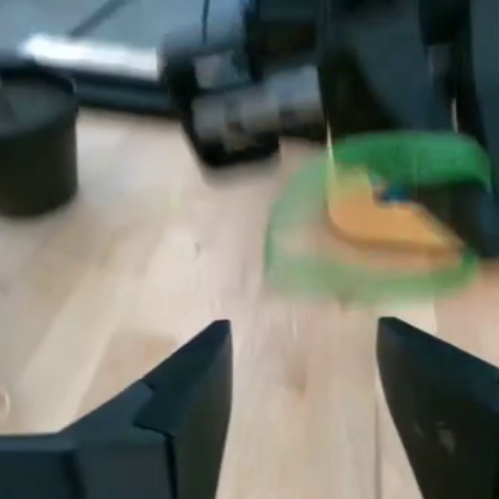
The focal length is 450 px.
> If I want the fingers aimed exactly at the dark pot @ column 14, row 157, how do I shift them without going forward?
0.198 metres to the left, 0.009 metres up
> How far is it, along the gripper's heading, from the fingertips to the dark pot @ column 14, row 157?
~0.247 metres
